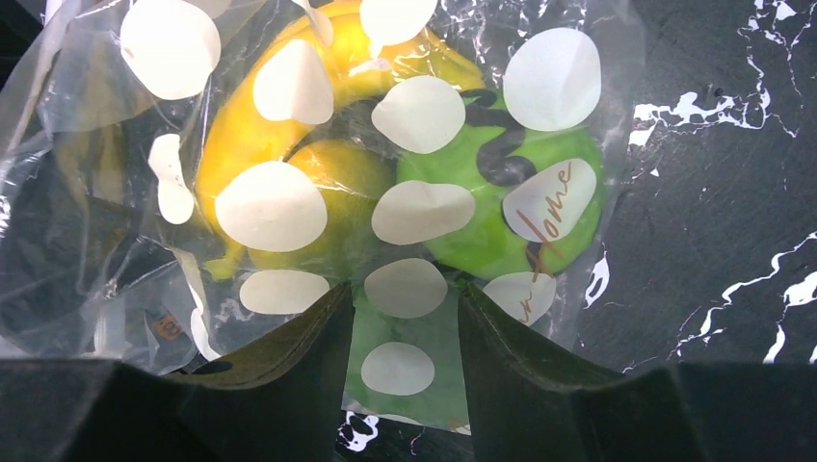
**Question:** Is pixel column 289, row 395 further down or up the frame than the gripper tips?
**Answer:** In the frame, pixel column 289, row 395 appears further down.

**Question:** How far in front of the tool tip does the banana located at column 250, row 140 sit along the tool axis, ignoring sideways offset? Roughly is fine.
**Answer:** 0.02 meters more.

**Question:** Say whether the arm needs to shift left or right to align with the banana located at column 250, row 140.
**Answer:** For the banana located at column 250, row 140, it's left.

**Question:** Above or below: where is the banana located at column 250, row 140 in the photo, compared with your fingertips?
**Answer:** The banana located at column 250, row 140 appears above the fingertips in the photo.

